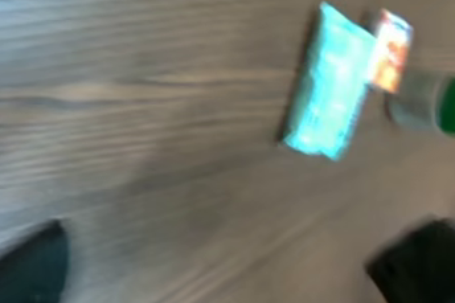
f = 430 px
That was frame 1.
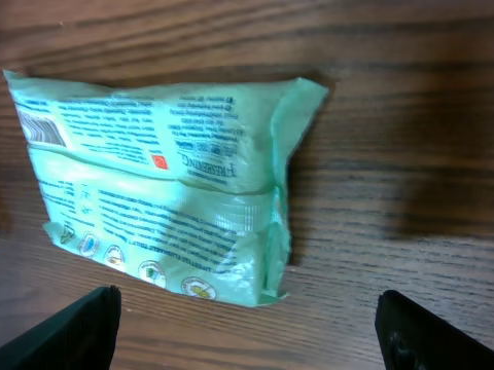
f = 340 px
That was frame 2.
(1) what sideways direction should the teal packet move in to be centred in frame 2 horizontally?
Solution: right
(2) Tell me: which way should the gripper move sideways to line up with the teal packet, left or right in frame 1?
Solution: right
